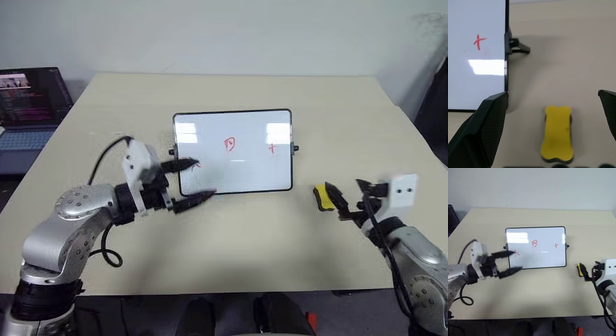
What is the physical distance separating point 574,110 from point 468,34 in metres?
0.21

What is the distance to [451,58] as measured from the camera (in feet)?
0.76

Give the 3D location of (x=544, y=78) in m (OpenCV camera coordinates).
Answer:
(0.024, -0.011, 0.268)

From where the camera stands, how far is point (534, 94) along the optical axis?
25.4cm

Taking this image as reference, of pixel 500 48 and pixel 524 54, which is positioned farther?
pixel 524 54

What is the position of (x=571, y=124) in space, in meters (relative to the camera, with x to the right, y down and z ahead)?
(0.060, 0.061, 0.208)

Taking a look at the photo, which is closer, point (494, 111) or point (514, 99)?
point (494, 111)

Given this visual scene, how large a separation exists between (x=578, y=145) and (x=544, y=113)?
70 millimetres

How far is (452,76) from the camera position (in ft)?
0.77

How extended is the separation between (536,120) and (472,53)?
0.15m

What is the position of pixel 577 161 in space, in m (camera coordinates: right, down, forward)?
(0.060, 0.102, 0.179)

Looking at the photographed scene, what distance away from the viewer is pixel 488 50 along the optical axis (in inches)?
8.76

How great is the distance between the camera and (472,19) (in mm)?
226

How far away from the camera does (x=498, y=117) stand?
0.267ft

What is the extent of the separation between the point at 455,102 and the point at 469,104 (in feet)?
0.08

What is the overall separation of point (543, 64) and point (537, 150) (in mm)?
163

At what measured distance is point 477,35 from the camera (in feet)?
0.74

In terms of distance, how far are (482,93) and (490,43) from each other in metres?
0.08

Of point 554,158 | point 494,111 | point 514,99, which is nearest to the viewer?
point 494,111

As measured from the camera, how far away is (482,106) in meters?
0.07

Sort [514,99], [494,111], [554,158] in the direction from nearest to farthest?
1. [494,111]
2. [554,158]
3. [514,99]

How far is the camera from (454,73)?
9.18 inches

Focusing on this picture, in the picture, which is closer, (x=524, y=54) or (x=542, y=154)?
(x=542, y=154)
